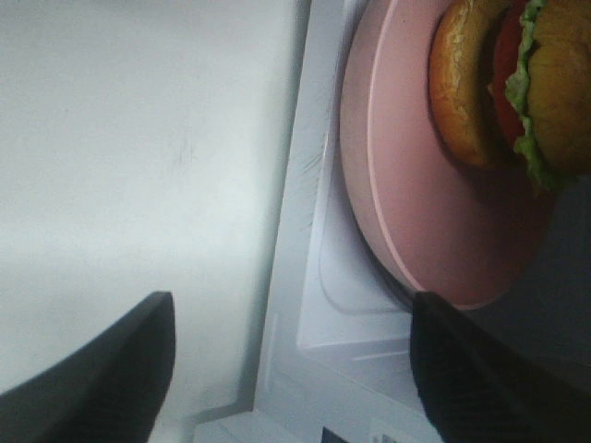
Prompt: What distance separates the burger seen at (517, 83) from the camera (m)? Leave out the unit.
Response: 0.231

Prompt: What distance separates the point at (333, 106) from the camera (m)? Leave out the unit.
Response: 0.226

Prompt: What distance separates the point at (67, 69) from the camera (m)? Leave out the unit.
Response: 0.198

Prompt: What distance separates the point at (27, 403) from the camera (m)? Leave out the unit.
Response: 0.068

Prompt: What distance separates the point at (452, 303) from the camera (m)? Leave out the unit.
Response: 0.241

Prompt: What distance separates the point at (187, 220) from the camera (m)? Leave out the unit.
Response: 0.238

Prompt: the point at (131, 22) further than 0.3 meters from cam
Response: no

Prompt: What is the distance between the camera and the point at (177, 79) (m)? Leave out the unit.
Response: 0.229

